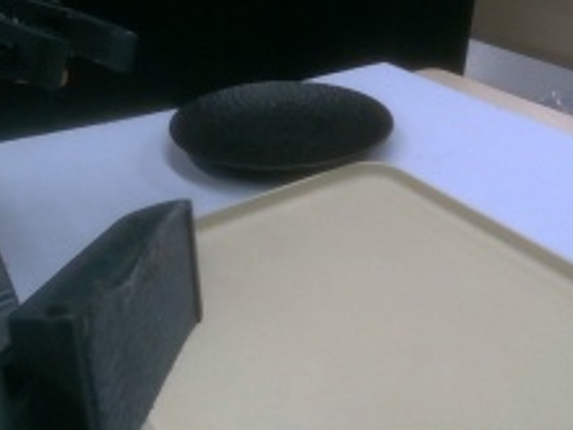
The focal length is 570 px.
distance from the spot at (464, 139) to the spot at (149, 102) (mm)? 523 mm
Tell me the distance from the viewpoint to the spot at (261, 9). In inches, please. 35.9 in
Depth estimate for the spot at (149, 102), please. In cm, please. 88.4 cm
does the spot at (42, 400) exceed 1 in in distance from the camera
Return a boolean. true
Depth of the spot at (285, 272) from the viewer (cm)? 37.4 cm
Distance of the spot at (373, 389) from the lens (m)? 0.290 m
